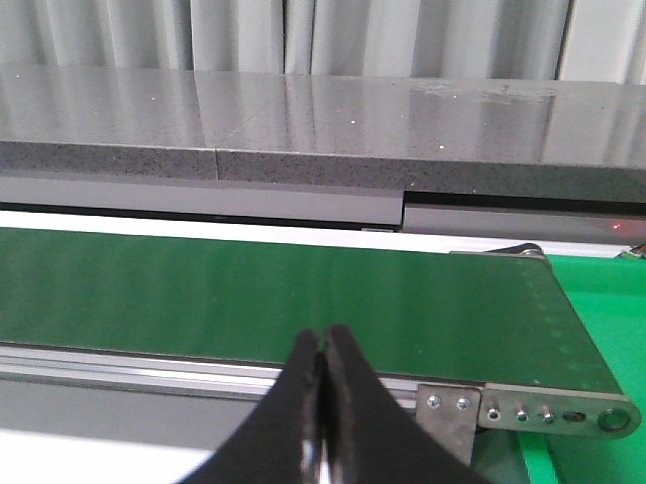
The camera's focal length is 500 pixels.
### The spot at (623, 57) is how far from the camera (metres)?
Maybe 1.034 m.

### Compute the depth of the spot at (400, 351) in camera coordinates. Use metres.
Looks like 0.296 m.

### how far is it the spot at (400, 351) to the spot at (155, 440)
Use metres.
Just about 0.171 m.

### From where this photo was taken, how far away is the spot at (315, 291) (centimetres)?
I'd say 35.3 cm.

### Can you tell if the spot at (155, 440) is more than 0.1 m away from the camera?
Yes.

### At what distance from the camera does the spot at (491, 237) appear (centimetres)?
59.4 cm.

